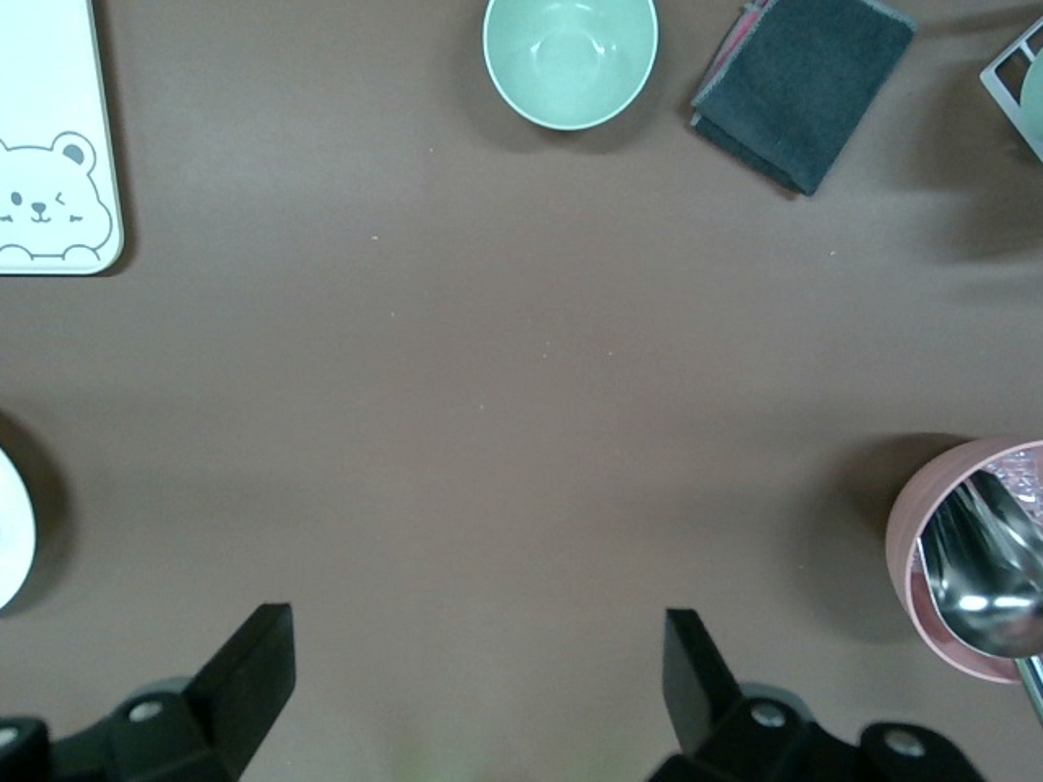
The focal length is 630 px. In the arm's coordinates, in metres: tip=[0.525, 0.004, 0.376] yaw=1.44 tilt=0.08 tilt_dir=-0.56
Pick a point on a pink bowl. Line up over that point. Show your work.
Pink bowl: at (947, 471)
Spot straight below the gripper: (522, 380)
Gap right in the picture: about 0.321 m
Gap up in the picture: about -0.059 m
Picture right, in the arm's axes = (cos(yaw), sin(yaw)) = (cos(1.44), sin(1.44)) = (0.130, 0.991)
Picture up, in the arm's axes = (-sin(yaw), cos(yaw)) = (-0.991, 0.130)
Move = gap right * picture right + gap up * picture up = 0.321 * (0.130, 0.991) + (-0.059) * (-0.991, 0.130) = (0.100, 0.310) m
Target = tip + move = (0.525, 0.004) + (0.100, 0.310) = (0.625, 0.314) m
Distance to move = sqrt(0.100^2 + 0.310^2) = 0.326 m
Already lined up (within 0.02 m)? 0.326 >= 0.02, so no
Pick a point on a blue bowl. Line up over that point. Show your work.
Blue bowl: at (571, 61)
Spot straight below the gripper: (522, 380)
Gap right in the picture: about 0.040 m
Gap up in the picture: about 0.250 m
Picture right, in the arm's axes = (cos(yaw), sin(yaw)) = (cos(1.44), sin(1.44)) = (0.130, 0.991)
Picture up, in the arm's axes = (-sin(yaw), cos(yaw)) = (-0.991, 0.130)
Move = gap right * picture right + gap up * picture up = 0.040 * (0.130, 0.991) + 0.250 * (-0.991, 0.130) = (-0.243, 0.072) m
Target = tip + move = (0.525, 0.004) + (-0.243, 0.072) = (0.282, 0.076) m
Distance to move = sqrt((-0.243)^2 + 0.072^2) = 0.253 m
Already lined up (within 0.02 m)? 0.253 >= 0.02, so no
